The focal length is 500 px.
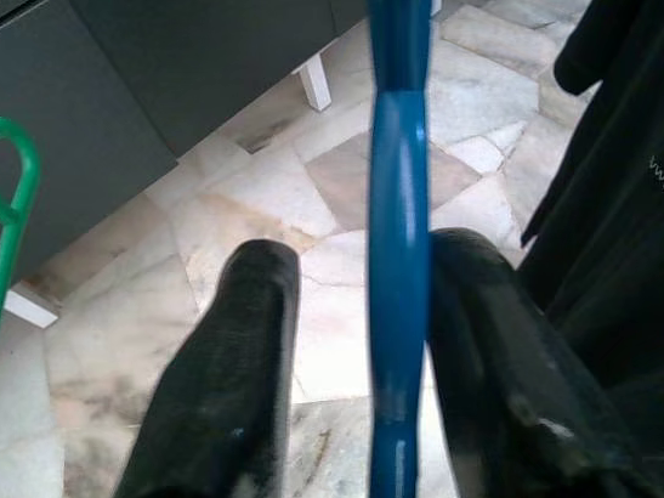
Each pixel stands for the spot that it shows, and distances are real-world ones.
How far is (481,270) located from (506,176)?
92.1 centimetres

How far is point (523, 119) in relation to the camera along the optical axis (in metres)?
0.999

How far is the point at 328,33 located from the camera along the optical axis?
2.905 feet

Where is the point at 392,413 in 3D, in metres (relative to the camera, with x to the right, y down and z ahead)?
(0.010, 0.027, 0.083)

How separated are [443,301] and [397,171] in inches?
0.91

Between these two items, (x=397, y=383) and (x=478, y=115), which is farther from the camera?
(x=478, y=115)

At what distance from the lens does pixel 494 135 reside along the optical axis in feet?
3.244

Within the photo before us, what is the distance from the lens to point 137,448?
6.3 centimetres

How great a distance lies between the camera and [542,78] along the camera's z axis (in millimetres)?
1042

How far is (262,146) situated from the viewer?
1093 millimetres

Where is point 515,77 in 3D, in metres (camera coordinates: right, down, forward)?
(0.395, -0.370, 1.056)

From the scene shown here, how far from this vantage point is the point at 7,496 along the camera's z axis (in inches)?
32.36

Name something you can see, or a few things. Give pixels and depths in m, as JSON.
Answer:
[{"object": "blue bar", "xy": [397, 185], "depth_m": 0.080}]

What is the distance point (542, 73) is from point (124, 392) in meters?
1.042

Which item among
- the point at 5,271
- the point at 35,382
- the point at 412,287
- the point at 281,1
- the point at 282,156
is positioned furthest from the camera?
the point at 282,156

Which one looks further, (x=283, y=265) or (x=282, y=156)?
(x=282, y=156)

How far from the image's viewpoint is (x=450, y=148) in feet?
3.245

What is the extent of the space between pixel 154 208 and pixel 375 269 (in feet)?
3.478
